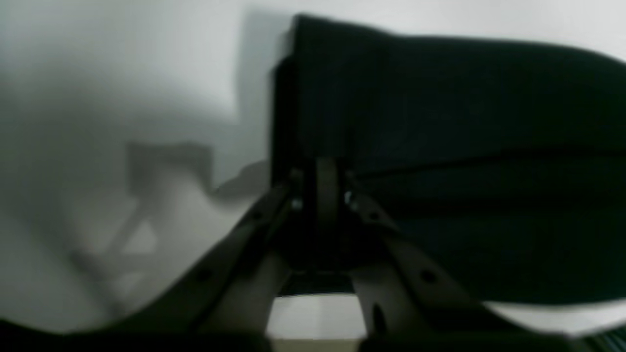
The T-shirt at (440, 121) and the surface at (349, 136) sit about 5.2cm from each other.
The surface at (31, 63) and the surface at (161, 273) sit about 14.5cm from each other.
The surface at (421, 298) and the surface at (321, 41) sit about 13.1cm from each other.
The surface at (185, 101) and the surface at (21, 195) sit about 13.0cm from each other.
